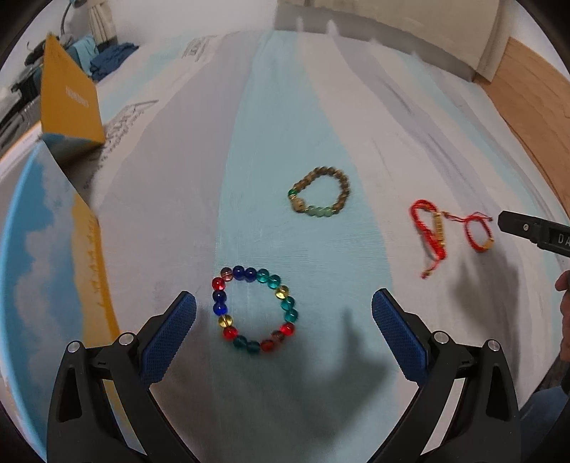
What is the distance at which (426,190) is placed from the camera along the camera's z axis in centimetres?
22.9

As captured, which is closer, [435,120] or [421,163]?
[421,163]

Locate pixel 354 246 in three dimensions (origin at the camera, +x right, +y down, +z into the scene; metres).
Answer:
(0.061, 0.011, 0.181)

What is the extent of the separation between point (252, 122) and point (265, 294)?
233 millimetres

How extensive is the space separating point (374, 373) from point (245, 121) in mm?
324

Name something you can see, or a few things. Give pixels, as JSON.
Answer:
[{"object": "brown bead bracelet", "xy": [320, 195]}]

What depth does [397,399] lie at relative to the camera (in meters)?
0.119

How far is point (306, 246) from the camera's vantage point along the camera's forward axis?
17.8cm

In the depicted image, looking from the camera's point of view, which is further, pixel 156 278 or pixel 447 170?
pixel 447 170

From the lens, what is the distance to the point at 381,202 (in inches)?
8.24

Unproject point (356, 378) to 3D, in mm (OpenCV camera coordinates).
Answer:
(54, 106, 129)

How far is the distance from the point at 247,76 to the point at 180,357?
1.661 ft

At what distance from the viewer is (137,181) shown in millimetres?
205

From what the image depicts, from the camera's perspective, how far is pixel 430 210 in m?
0.206

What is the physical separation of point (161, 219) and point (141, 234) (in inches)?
0.95

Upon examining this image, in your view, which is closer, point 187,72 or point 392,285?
point 392,285

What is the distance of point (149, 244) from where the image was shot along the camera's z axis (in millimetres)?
167

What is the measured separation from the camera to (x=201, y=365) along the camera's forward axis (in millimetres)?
126
